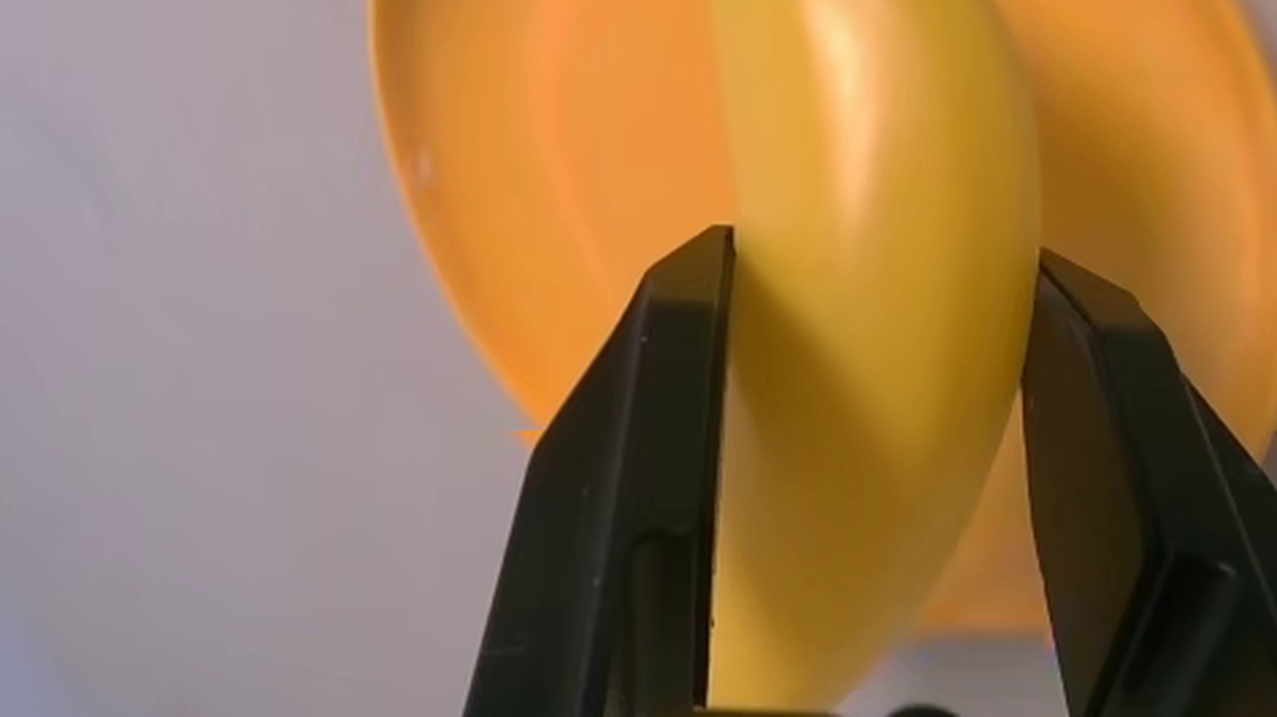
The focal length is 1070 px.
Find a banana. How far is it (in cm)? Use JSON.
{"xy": [872, 85], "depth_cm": 10.3}
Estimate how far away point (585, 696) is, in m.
0.07
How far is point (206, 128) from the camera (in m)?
0.33
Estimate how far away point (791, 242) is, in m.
0.11
